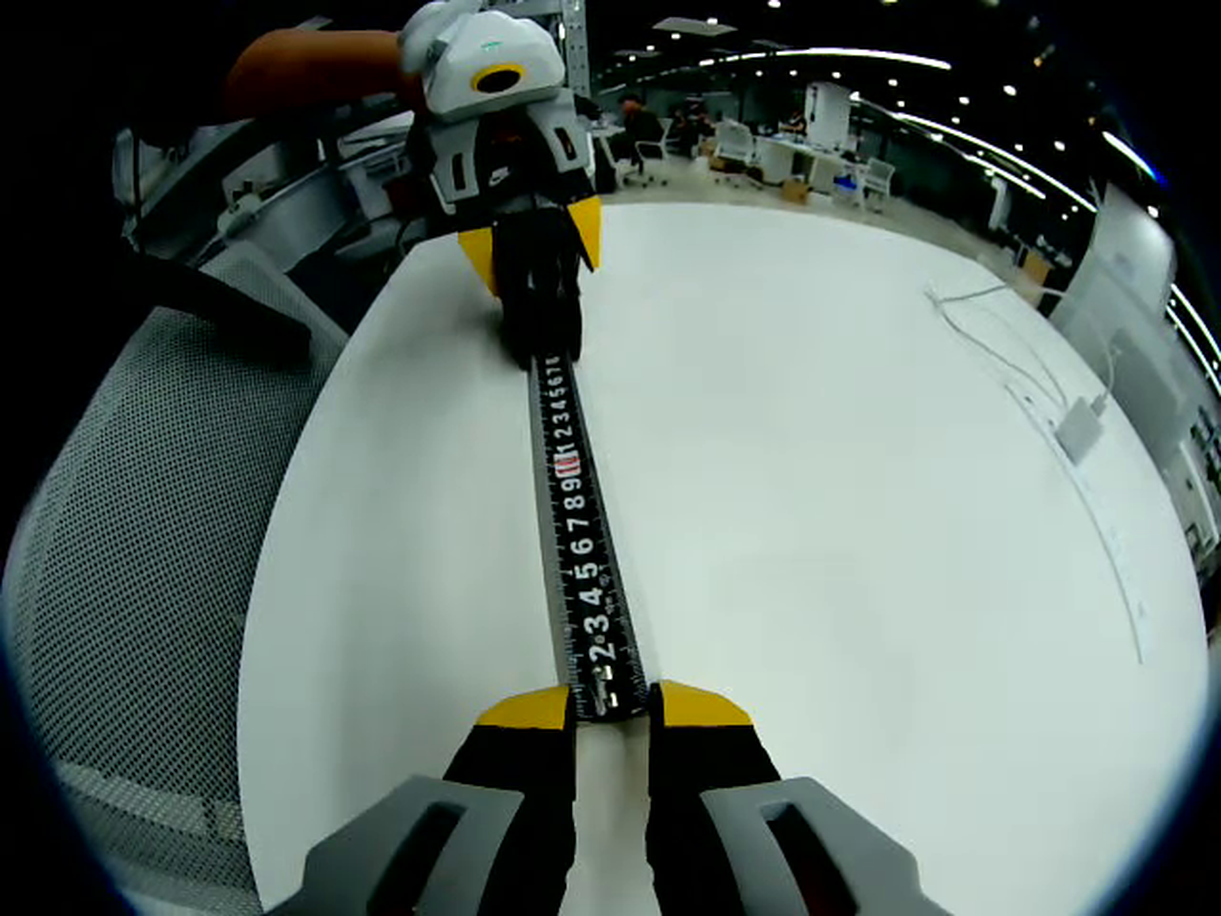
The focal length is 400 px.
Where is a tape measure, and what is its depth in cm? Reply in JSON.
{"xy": [586, 596], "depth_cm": 13.5}
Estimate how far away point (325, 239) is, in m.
0.80
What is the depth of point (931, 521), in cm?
15.5
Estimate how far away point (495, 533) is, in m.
0.16
